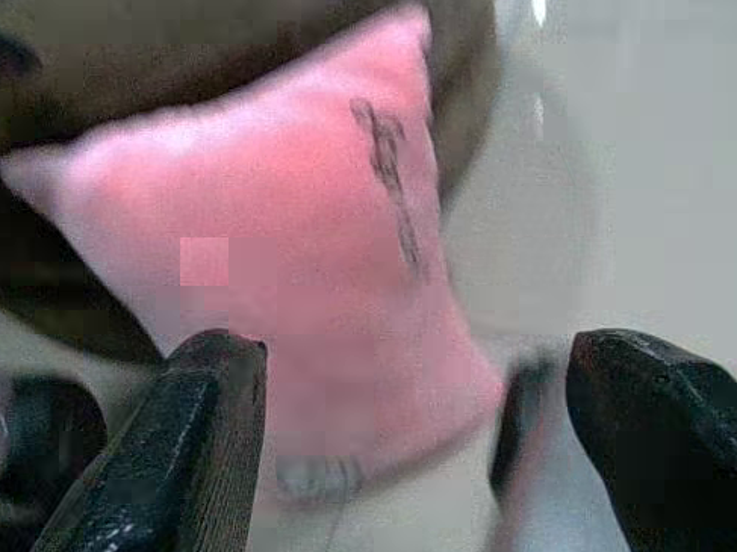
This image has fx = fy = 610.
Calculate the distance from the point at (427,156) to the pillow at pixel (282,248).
The distance is about 12 cm.
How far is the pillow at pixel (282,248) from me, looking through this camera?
Its depth is about 38 cm.
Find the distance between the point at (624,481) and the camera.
About 8 cm.
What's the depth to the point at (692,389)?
The depth is 7 cm.
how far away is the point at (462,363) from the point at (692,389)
Approximately 45 cm.
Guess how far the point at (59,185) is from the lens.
About 36 cm.
